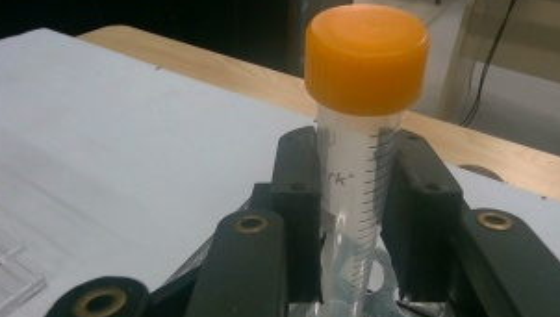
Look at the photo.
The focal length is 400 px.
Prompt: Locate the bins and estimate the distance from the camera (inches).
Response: Not in this picture

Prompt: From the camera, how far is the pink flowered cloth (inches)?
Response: Pink flowered cloth not found

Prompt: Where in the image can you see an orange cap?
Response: column 366, row 67

